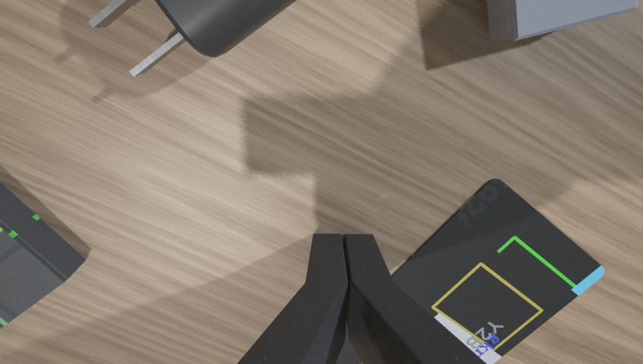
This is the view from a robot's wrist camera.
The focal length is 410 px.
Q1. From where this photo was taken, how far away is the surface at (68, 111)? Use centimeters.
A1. 11.4 centimeters.

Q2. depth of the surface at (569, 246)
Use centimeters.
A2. 13.1 centimeters.

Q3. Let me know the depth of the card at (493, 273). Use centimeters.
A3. 13.4 centimeters.

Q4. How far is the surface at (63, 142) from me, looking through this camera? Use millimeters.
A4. 118 millimeters.

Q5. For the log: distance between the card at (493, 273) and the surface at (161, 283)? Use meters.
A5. 0.109 meters.

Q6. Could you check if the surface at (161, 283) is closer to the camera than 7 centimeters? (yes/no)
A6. No.

